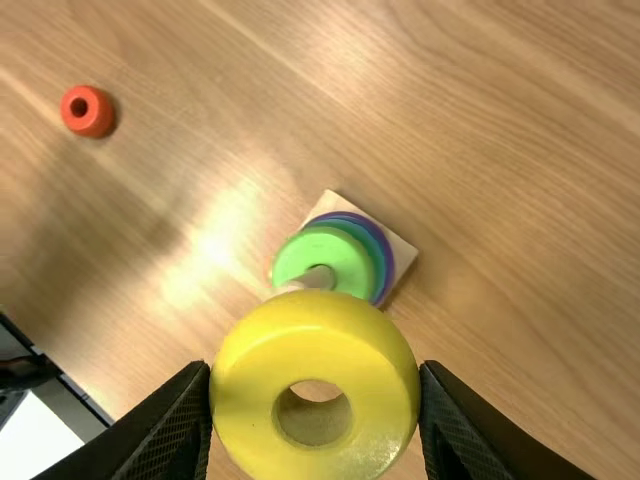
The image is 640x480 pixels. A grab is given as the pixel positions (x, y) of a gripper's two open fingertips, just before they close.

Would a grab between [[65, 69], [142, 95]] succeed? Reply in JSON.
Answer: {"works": false, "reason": "slips"}

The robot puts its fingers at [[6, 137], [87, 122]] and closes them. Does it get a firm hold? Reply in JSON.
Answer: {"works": false, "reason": "finger_hits_object"}

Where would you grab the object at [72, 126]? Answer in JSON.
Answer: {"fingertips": [[81, 148], [106, 80]]}

